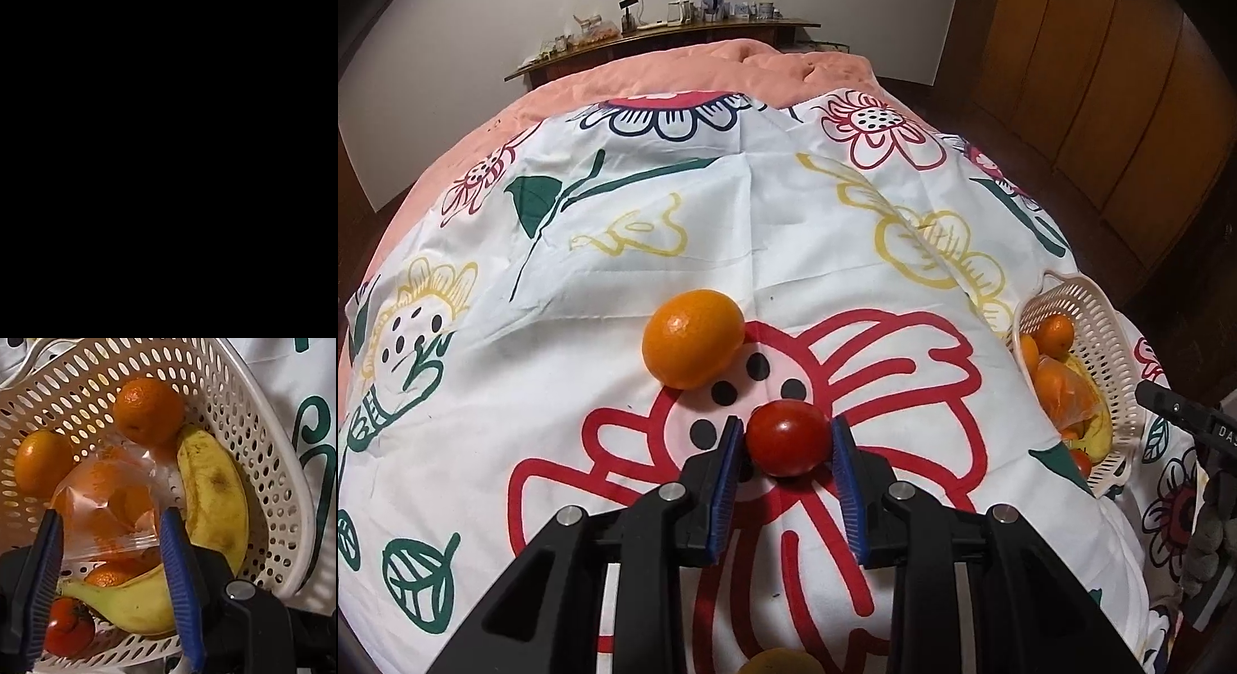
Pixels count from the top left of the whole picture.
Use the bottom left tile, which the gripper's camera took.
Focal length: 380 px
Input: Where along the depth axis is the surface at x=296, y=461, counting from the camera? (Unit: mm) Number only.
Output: 137
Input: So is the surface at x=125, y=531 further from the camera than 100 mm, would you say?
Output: yes
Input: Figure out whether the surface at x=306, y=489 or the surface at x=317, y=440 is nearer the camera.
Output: surface at x=306, y=489
